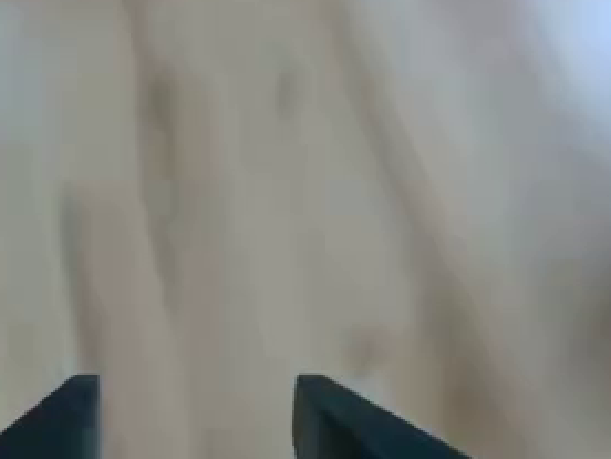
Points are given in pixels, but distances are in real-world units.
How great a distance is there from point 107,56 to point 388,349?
0.635 feet

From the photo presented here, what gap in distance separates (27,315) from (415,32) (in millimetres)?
243

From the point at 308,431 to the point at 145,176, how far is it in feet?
0.82

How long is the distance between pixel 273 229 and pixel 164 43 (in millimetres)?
111

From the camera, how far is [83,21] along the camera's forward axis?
35.8 centimetres

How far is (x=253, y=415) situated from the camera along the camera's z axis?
0.30 meters

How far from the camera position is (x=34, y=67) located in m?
0.34

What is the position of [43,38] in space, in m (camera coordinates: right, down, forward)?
(-0.130, -0.096, 0.348)

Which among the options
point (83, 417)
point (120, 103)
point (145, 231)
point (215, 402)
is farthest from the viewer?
point (120, 103)

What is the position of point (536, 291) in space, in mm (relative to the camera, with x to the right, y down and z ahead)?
(102, 29, 355)

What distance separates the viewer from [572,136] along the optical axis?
393 millimetres

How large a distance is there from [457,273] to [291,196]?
0.272 feet

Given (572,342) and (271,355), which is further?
(572,342)

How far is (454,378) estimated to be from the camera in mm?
329

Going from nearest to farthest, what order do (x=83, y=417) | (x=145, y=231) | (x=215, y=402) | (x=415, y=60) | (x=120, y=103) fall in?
(x=83, y=417), (x=215, y=402), (x=145, y=231), (x=120, y=103), (x=415, y=60)

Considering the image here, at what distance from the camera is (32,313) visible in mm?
295

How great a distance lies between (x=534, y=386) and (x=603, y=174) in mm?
116

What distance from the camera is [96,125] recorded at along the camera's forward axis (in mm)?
337

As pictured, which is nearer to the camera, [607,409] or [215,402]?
[215,402]

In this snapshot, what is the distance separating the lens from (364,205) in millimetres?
353

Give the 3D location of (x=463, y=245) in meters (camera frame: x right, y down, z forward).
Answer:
(0.070, 0.008, 0.356)

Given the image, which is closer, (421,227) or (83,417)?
(83,417)

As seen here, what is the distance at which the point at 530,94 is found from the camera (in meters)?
0.40
